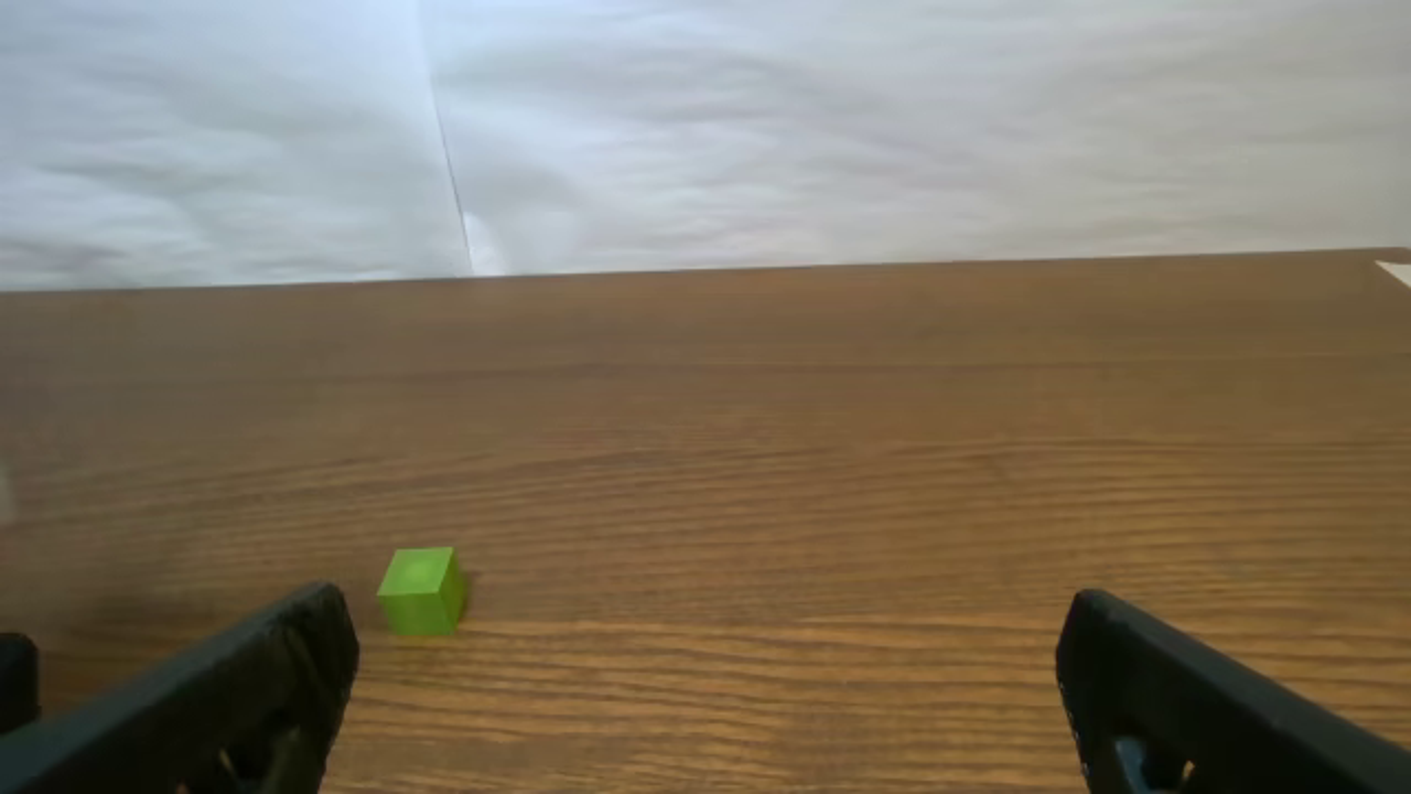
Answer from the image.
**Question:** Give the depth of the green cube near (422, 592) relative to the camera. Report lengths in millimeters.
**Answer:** Approx. 306 millimeters

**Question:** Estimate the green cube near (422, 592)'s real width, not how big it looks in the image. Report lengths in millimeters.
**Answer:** Approx. 37 millimeters

